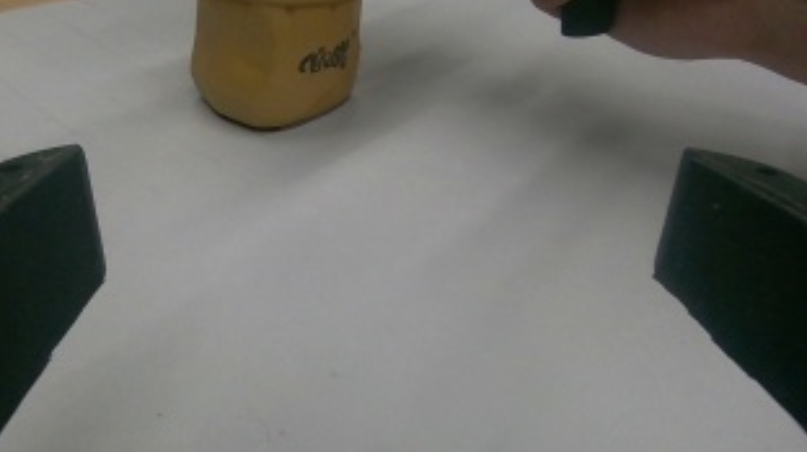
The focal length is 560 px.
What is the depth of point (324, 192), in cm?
23.6
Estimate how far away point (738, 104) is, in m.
0.351
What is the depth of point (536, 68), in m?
0.362
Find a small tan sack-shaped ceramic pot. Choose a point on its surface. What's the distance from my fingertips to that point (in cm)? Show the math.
Where the fingertips would meet: pixel (377, 177), depth ~ 10.8 cm
Small tan sack-shaped ceramic pot: pixel (278, 16), depth ~ 23.5 cm
Ahead = object depth - fingertip depth = 23.5 - 10.8 = 12.7 cm
Right of the fingertips ~ -3.6 cm
Down from the fingertips ~ -7.3 cm
Total distance = sqrt(ahead**2 + right**2 + down**2) = sqrt(12.7**2 + (-3.6)**2 + (-7.3)**2) = 15.1 cm
